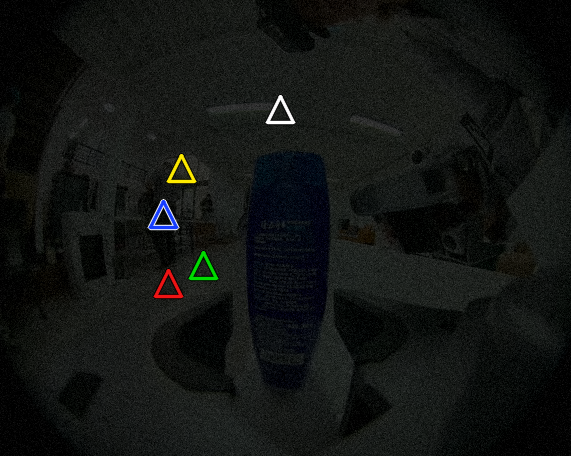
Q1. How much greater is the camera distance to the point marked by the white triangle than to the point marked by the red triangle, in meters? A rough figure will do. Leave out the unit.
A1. 0.9

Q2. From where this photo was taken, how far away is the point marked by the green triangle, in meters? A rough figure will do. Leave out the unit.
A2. 2.0

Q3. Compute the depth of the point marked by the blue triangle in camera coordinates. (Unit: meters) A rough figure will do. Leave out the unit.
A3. 1.5

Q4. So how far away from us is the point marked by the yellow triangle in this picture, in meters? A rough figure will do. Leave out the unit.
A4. 5.6

